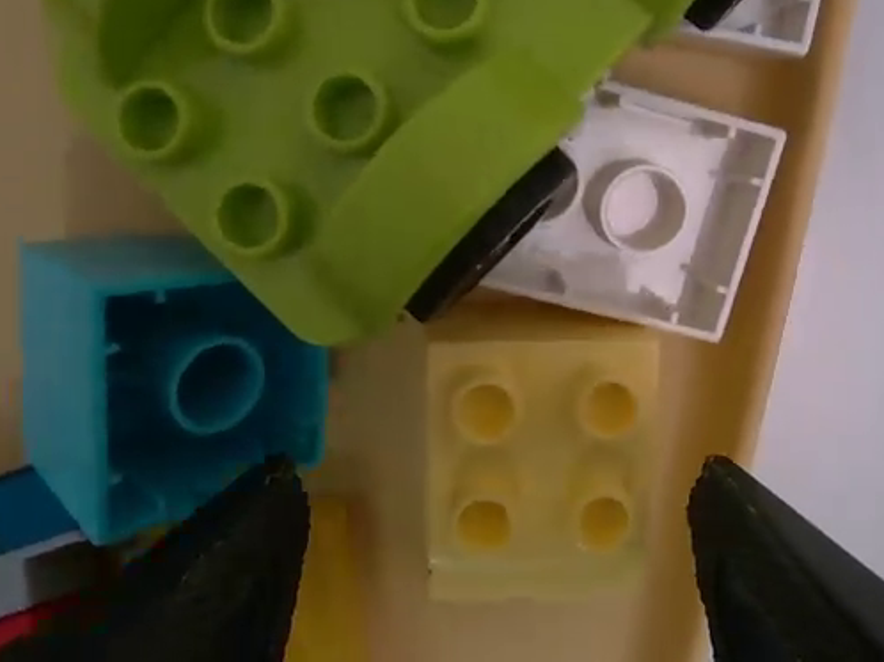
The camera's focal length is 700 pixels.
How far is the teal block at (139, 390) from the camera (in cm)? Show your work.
True span ≈ 4.0 cm
Endpoints: (23, 392), (325, 388)
Span in the image = √((325 − 23)² + (392 − 388)²) = 302 px
Distance from the camera = focal length × true span / span in the image = 700 × 4.0 / 302 = 9.3 cm
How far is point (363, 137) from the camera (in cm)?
7.5
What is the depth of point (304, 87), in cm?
7.8
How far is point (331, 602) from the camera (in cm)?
10.7
